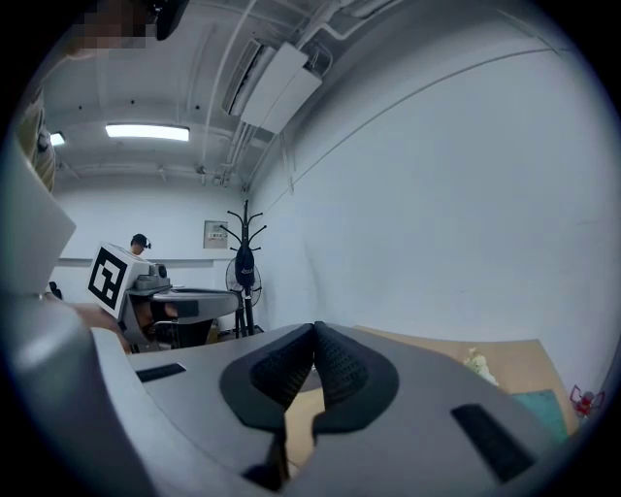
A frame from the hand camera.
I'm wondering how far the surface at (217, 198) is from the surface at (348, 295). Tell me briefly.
Looks like 13.1 feet.

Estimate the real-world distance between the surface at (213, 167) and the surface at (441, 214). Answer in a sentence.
My estimate is 14.0 feet.

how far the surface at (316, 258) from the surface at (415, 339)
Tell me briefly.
Roughly 3.6 feet.

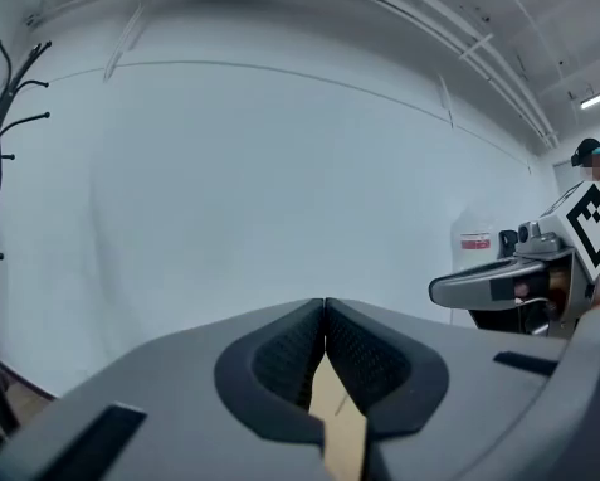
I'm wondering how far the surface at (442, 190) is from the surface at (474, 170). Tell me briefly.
Looks like 2.3 feet.

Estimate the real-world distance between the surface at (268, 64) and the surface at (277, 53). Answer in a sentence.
My estimate is 0.5 feet.

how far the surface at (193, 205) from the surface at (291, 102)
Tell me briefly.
Roughly 2.9 feet.

